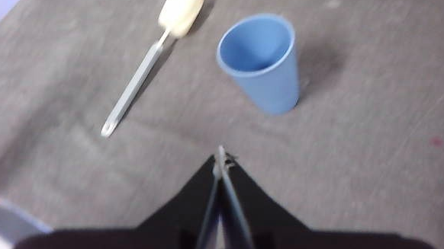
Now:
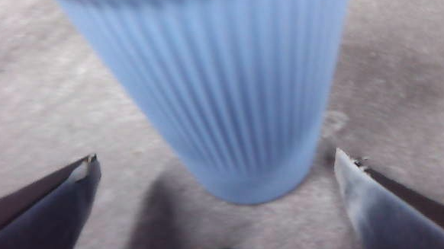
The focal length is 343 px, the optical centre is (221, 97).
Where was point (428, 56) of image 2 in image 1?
[338, 50]
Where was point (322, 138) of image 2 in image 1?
[301, 89]
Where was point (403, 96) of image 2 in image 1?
[328, 68]
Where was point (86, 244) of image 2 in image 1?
[230, 136]
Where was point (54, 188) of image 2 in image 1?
on the gripper
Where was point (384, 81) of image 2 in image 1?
[322, 63]
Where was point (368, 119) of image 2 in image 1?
[316, 79]
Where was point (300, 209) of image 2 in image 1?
[296, 113]
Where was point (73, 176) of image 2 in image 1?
on the gripper
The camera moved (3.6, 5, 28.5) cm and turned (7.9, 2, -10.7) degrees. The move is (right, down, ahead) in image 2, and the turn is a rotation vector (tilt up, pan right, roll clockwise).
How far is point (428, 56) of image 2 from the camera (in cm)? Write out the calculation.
Same point in image 1: (338, 50)
Lens distortion: small
Without the rotation = (338, 50) rotated by (-7.9, -2, 10.7) degrees = (326, 119)
Shift in x = 326 − 428 = -102 px
Pixels from centre = 326 − 221 = 105 px
Depth = (focal length × move right − pixels from centre × move ahead) / shift = (343 × 3.6 − 105 × 28.5) / (-102) = (1234.8 − 2992.5) / (-102) = -1757.7 / (-102) = 17.2 cm
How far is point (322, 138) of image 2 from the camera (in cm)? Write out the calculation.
Same point in image 1: (301, 89)
Lens distortion: small
Without the rotation = (301, 89) rotated by (-7.9, -2, 10.7) degrees = (285, 150)
Shift in x = 285 − 322 = -37 px
Pixels from centre = 285 − 221 = 64 px
Depth = (focal length × move right − pixels from centre × move ahead) / shift = (343 × 3.6 − 64 × 28.5) / (-37) = (1234.8 − 1824) / (-37) = -589.2 / (-37) = 15.9 cm
